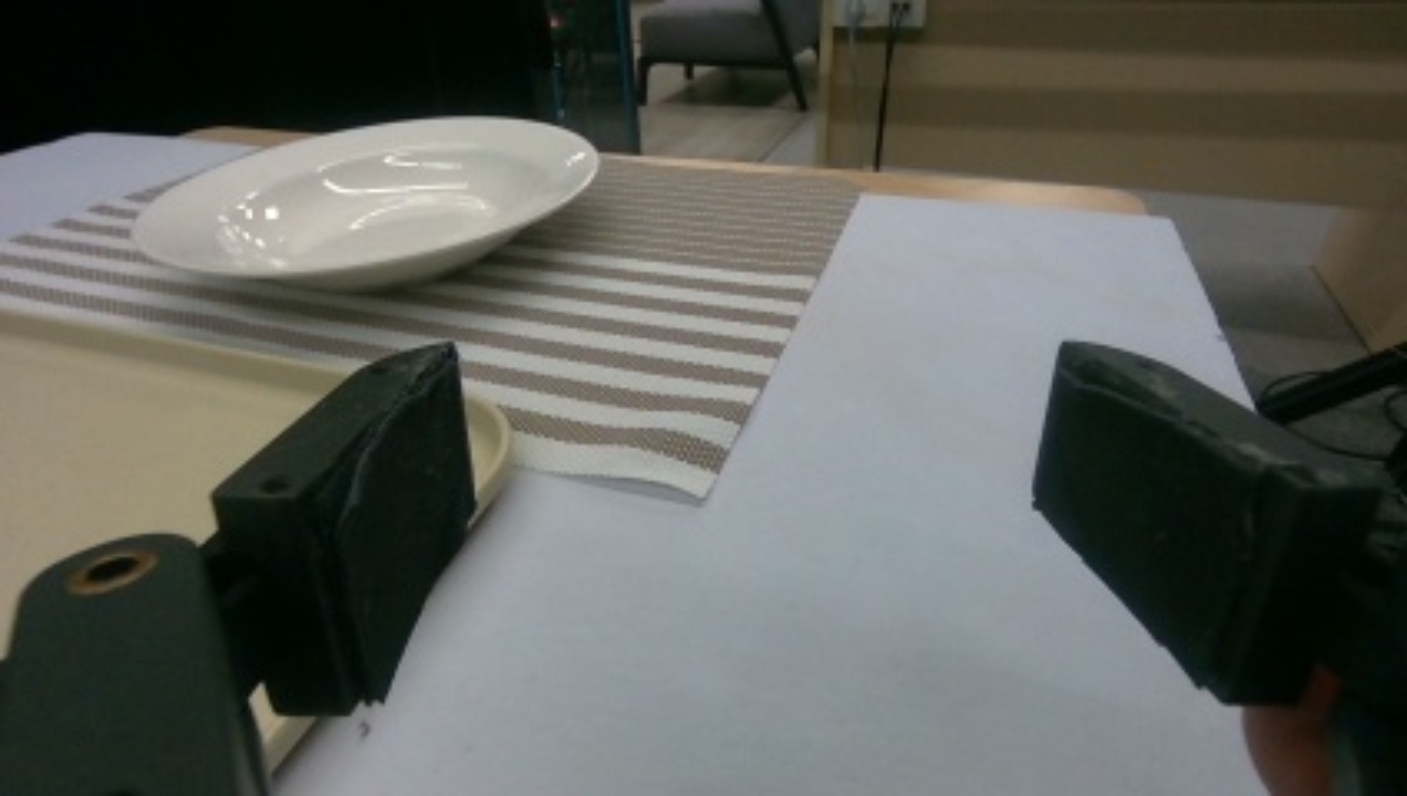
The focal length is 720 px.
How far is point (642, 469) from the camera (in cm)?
22.2
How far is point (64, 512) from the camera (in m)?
0.21
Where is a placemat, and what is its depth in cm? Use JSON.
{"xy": [665, 313], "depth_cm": 30.4}
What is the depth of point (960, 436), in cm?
22.9
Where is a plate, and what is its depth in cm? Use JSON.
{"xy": [363, 190], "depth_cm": 40.7}
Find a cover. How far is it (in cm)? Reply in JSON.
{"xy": [927, 449], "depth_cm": 22.5}
